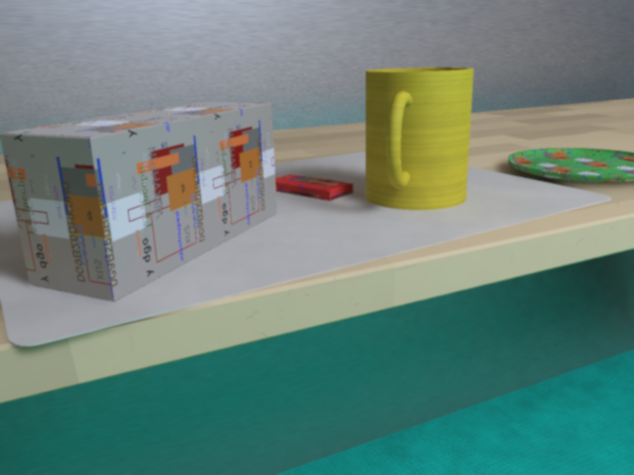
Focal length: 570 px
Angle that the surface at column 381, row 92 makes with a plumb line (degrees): 0
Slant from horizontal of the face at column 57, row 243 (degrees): 90
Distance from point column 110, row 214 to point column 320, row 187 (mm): 228
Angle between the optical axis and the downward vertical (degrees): 72
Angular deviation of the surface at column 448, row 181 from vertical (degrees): 0
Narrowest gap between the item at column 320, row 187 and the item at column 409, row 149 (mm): 13
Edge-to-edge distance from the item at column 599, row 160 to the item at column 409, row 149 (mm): 86
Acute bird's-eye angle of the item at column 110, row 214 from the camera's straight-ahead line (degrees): 25
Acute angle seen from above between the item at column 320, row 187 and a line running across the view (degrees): 39
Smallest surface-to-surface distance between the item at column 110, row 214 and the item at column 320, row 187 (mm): 53
